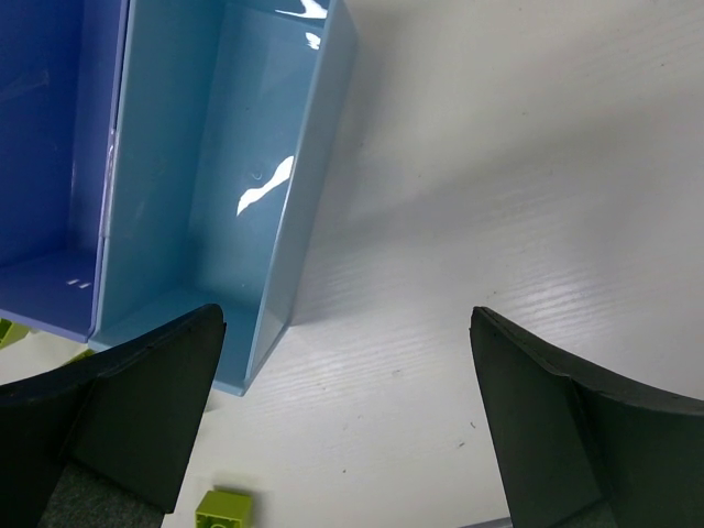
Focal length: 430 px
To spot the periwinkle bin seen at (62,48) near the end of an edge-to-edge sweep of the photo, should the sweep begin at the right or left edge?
Right
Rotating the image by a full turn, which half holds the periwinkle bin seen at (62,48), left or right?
Left
